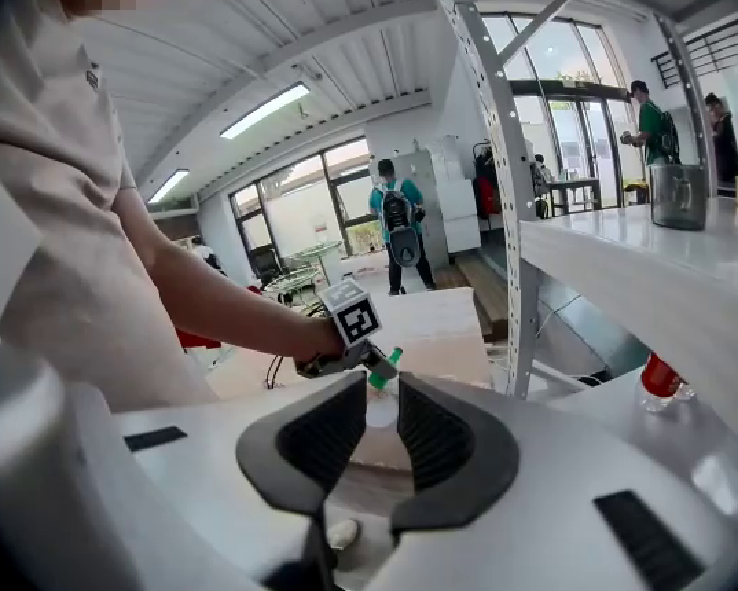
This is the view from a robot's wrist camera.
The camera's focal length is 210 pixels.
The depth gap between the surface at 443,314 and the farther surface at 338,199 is 3.13 m.
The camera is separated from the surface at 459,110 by 2.36 m.
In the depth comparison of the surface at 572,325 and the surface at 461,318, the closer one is the surface at 461,318.
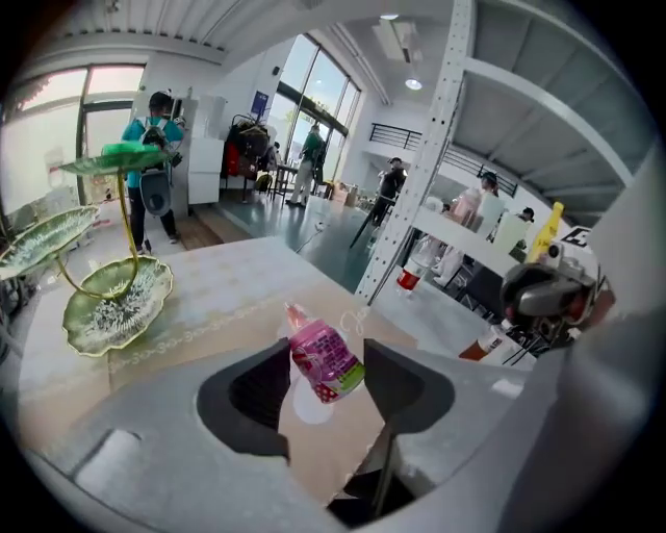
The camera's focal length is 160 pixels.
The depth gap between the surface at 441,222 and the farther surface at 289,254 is 0.23 m.
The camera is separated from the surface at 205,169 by 1.80 m.
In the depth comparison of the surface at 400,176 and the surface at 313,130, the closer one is the surface at 313,130.
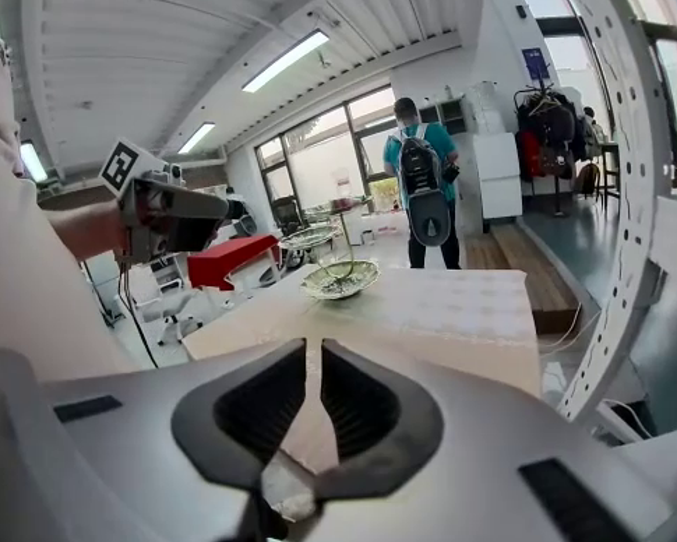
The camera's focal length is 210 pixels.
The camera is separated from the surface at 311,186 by 4.17 m.
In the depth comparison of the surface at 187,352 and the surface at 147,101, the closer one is the surface at 187,352.
